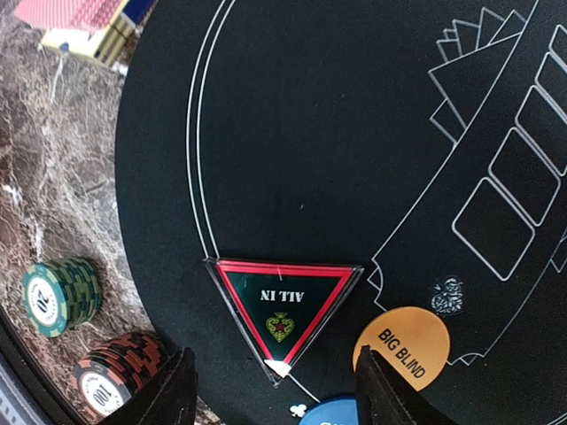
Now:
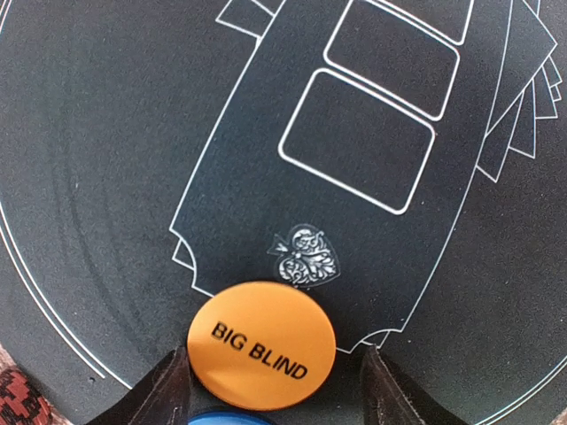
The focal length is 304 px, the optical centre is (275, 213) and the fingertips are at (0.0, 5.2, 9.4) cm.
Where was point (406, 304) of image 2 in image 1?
[491, 338]
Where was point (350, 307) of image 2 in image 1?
[462, 334]
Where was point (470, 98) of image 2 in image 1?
[559, 215]
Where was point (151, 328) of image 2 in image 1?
[337, 322]
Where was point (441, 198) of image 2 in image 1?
[527, 276]
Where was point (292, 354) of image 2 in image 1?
[420, 359]
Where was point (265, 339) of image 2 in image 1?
[409, 346]
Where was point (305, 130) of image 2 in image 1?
[468, 216]
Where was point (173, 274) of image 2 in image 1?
[363, 290]
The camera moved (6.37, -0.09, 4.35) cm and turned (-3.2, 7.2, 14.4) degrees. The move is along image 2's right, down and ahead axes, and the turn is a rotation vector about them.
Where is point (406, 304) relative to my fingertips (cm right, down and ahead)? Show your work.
Match in image 1: (491, 338)
Lens distortion: too large to triangulate
Depth ≈ 9.5 cm
Right of the camera ≈ 4.5 cm
Down from the camera ≈ 3.1 cm
From the fingertips = (right, down, depth) - fingertips = (4.5, 3.1, 9.5) - (0.0, 5.2, 9.4) = (4.5, -2.1, 0.1) cm
Is that point where the fingertips would close? maybe
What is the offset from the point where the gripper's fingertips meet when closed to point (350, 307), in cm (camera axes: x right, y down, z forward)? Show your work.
Match in image 1: (462, 334)
Lens distortion: too large to triangulate
Depth ≈ 9.5 cm
Right of the camera ≈ 2.5 cm
Down from the camera ≈ 3.1 cm
From the fingertips = (right, down, depth) - fingertips = (2.5, 3.1, 9.5) - (0.0, 5.2, 9.4) = (2.5, -2.1, 0.1) cm
Is that point where the fingertips would close? maybe
